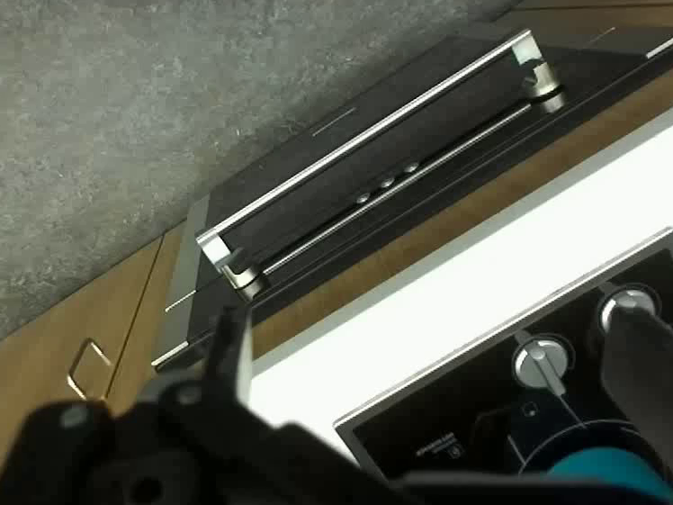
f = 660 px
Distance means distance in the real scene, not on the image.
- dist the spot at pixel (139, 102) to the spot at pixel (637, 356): 1.2 m
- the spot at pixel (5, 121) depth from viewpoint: 1.2 m
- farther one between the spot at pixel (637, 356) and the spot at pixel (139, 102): the spot at pixel (139, 102)
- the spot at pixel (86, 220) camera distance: 1.3 m
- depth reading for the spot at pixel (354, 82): 1.3 m
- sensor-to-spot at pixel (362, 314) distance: 0.5 m
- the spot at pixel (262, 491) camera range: 0.1 m
